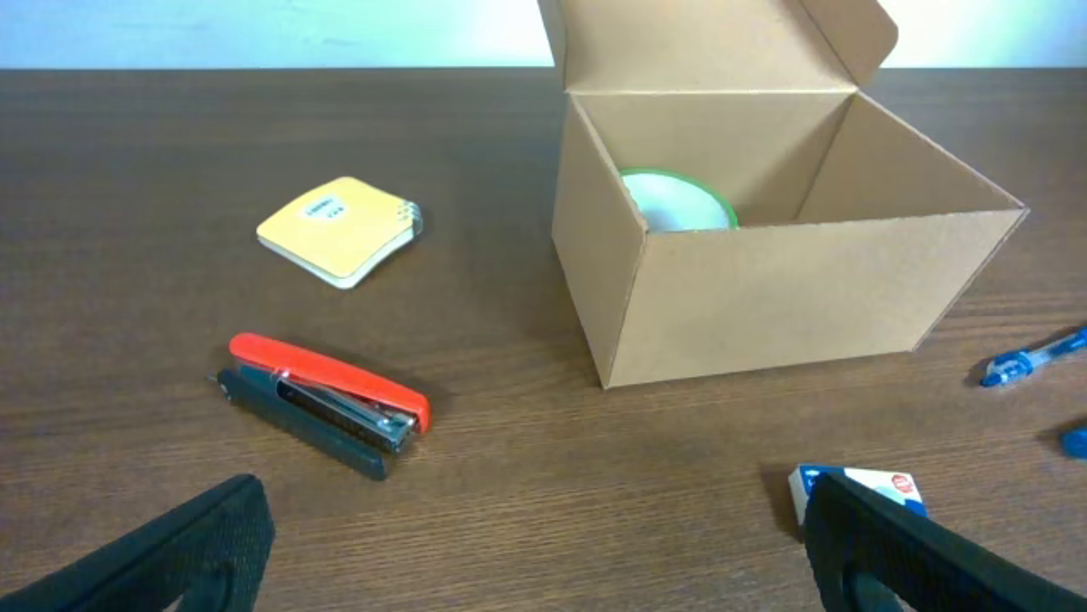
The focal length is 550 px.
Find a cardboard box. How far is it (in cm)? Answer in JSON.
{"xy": [719, 99], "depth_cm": 32.9}
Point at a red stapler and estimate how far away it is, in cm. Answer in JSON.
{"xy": [345, 408], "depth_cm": 24.9}
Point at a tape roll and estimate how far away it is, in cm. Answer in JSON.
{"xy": [681, 206], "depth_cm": 34.7}
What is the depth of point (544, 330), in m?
0.316
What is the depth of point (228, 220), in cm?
36.5
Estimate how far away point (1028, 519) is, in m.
0.253
